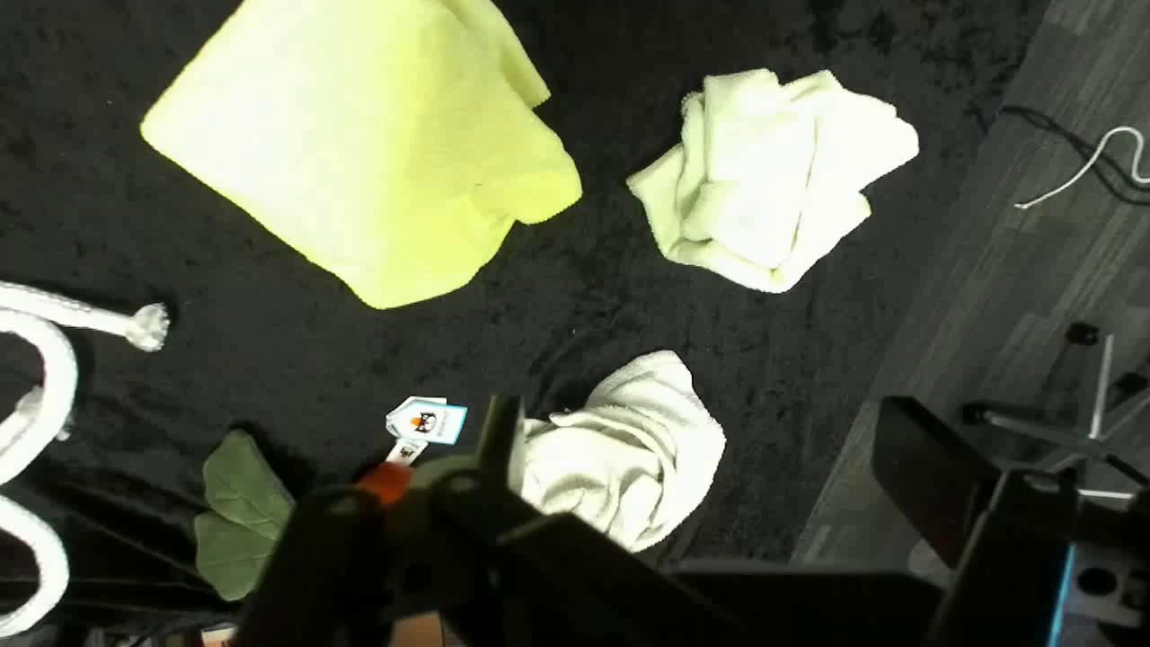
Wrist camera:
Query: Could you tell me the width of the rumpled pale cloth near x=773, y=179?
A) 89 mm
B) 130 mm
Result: B
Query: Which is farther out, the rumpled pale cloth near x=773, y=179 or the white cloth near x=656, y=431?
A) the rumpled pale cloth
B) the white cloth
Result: B
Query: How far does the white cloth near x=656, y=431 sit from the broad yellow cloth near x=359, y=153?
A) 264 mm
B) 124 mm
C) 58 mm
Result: A
